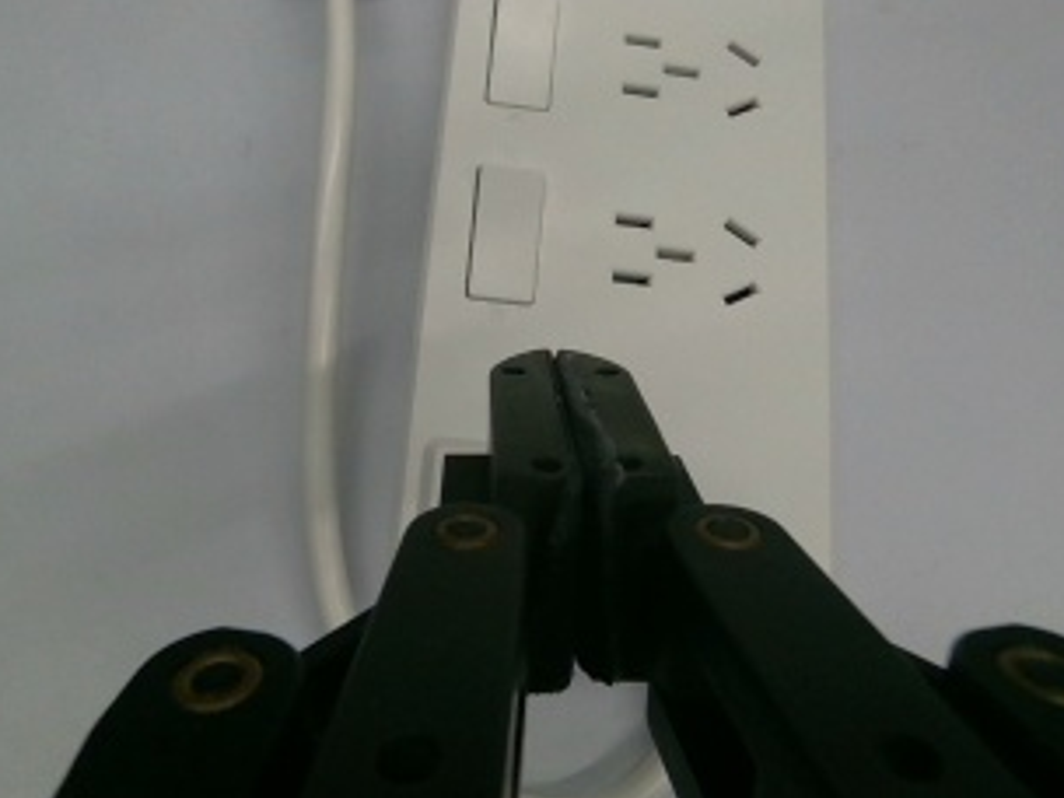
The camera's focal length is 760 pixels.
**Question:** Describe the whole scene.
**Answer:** A white power strip with slotted outlets and rectangular switches lies on a plain, pale surface, with a white cable running along its left side. A black gripper reaches in from the bottom of the view, its fingers closed together over the strip.

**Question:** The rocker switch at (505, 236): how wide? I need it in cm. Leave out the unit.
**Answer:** 1.4

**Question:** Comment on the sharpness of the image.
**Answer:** Slightly soft and low-resolution

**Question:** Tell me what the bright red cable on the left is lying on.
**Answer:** The cable on the left is white, not red, and it lies on a plain pale grey-blue surface.

